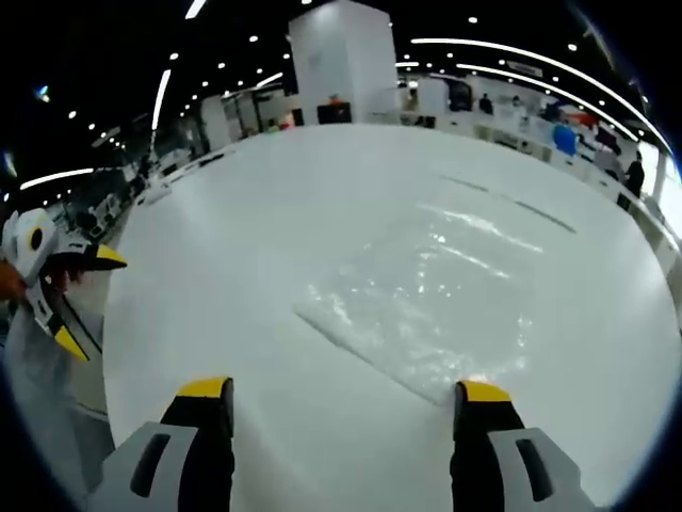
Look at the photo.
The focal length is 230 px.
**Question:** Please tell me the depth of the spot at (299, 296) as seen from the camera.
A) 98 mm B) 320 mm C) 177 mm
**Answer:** C

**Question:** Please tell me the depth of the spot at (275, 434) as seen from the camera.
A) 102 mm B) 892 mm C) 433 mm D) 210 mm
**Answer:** A

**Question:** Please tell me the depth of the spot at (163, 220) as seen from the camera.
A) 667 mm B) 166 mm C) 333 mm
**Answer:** C

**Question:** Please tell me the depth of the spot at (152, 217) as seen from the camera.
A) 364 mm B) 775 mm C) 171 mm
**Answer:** A

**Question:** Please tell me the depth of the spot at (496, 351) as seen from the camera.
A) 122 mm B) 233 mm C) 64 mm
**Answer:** A

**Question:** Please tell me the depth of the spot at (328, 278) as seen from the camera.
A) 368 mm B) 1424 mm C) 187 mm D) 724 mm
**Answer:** C

